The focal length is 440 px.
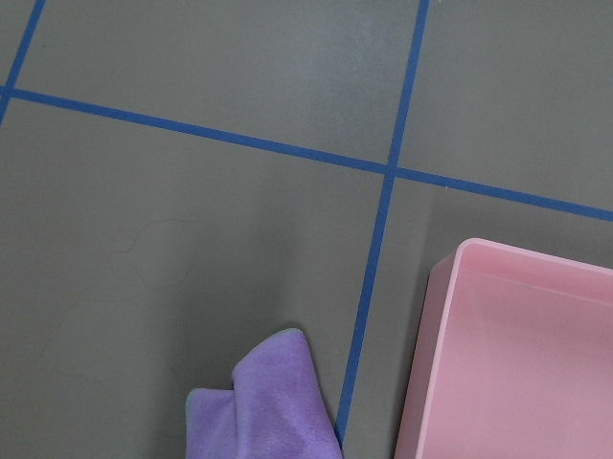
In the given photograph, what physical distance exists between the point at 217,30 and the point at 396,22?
18.6cm

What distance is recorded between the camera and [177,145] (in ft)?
1.452

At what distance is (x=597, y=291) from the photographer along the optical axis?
0.377 m

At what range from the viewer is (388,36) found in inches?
18.13

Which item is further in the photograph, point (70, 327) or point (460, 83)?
point (460, 83)

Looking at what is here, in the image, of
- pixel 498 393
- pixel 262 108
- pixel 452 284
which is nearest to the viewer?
pixel 452 284

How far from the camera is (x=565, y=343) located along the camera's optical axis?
1.333ft

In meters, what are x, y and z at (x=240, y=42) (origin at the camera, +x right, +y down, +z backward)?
(-0.069, -0.193, -0.460)

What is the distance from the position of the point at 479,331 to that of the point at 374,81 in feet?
0.869

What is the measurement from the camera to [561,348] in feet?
1.331

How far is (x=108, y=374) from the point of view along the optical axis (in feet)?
1.339

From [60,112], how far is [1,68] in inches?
3.29

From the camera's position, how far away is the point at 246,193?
0.434 m

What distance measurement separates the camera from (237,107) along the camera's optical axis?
44.9 centimetres

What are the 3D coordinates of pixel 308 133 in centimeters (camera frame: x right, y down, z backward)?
(0.1, -9.5, -44.4)

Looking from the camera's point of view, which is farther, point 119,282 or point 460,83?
point 460,83

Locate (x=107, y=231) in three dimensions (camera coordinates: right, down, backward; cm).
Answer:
(-19.4, 0.4, -42.9)

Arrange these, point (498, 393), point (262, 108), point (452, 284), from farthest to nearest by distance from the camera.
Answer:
1. point (262, 108)
2. point (498, 393)
3. point (452, 284)

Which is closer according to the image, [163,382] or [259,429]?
[259,429]

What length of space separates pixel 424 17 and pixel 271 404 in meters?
0.407

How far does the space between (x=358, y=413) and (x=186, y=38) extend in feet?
1.343

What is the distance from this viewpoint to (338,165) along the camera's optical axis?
17.25 inches

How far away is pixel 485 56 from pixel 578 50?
0.320 ft
